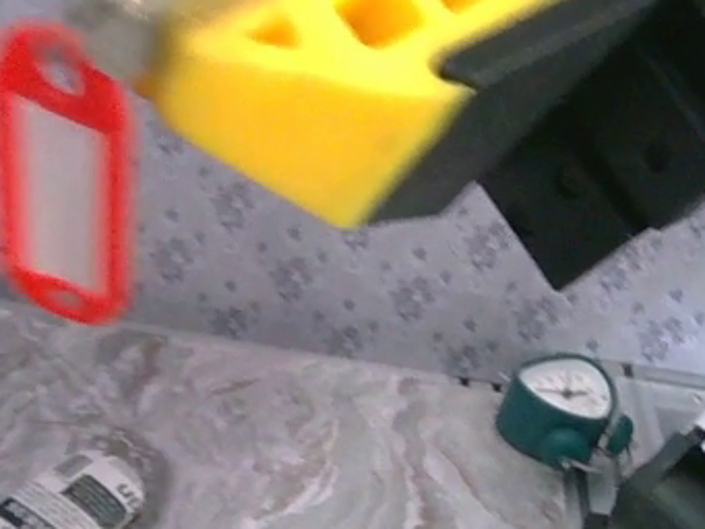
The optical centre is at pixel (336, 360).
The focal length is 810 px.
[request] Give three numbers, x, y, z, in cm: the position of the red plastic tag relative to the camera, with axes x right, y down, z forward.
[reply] -3.8, -3.3, 11.2
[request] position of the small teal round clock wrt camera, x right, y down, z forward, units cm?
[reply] 16.8, 4.2, 61.4
